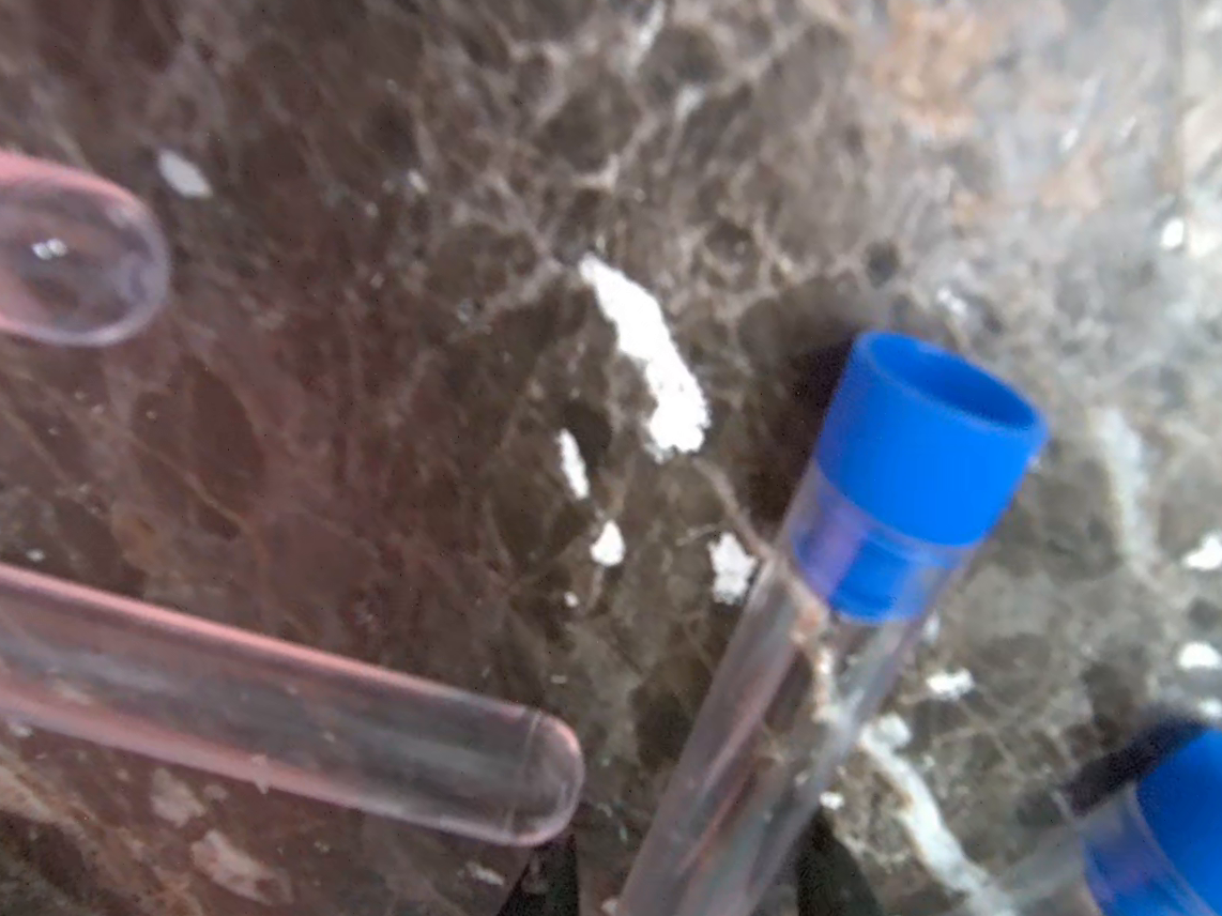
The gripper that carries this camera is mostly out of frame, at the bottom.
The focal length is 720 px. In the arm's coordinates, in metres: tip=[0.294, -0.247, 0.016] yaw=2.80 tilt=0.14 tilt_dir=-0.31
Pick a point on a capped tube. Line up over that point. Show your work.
Capped tube: at (738, 729)
Going straight down, the gripper lands at: (680, 870)
Error right in the image ≈ 0.007 m
Error up in the image ≈ 0.025 m
Image right, in the arm's axes = (cos(yaw), sin(yaw)) = (cos(2.80), sin(2.80)) = (-0.942, 0.335)
Image up, in the arm's axes = (-sin(yaw), cos(yaw)) = (-0.335, -0.942)
Move = error right × image right + error up × image up = 0.007 × (-0.942, 0.335) + 0.025 × (-0.335, -0.942) = (-0.015, -0.021) m
New position = tip + move = (0.294, -0.247) + (-0.015, -0.021) = (0.279, -0.268) m
Distance to move = √((-0.015)² + (-0.021)²) = 0.026 m
Lined up to begin with (within 0.02 m)? 0.026 ≥ 0.02, so no
